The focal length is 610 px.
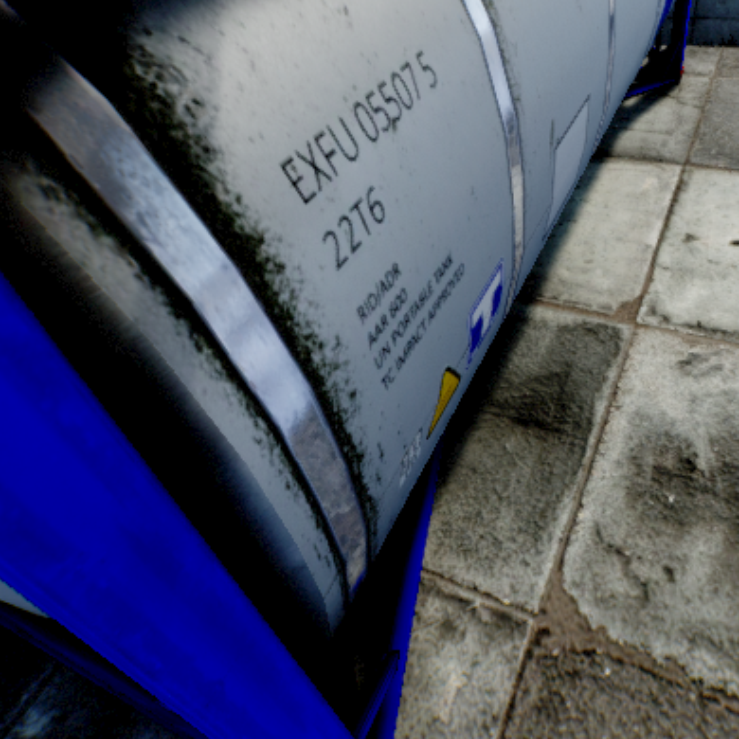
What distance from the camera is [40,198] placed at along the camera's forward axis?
0.95m

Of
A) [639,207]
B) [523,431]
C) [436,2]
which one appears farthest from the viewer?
[639,207]

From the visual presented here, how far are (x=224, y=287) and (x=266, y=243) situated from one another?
0.13 meters

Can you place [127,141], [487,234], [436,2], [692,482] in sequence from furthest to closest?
[692,482] → [487,234] → [436,2] → [127,141]

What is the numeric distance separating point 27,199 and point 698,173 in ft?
16.8

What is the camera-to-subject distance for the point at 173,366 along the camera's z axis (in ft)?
3.60

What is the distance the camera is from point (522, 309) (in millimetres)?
3961

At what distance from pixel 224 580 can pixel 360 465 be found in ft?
1.65

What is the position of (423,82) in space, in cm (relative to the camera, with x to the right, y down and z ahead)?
(15, -79, 158)

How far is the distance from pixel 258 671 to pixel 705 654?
1942 mm

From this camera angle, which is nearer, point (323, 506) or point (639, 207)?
point (323, 506)

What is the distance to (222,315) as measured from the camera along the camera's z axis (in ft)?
3.81

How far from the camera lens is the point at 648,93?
5.74m

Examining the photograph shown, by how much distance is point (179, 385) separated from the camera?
1115 mm

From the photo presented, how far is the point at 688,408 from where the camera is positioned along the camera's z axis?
3170 mm

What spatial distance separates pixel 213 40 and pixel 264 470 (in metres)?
0.85

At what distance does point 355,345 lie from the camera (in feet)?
4.85

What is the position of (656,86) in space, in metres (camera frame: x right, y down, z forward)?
(2.88, -2.85, 5.45)

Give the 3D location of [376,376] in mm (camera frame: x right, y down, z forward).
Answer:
(25, 9, 1594)

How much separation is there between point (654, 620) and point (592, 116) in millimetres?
2430

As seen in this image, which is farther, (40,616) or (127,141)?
(40,616)

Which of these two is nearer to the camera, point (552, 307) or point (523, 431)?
point (523, 431)

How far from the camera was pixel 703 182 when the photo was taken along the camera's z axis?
4.51 metres
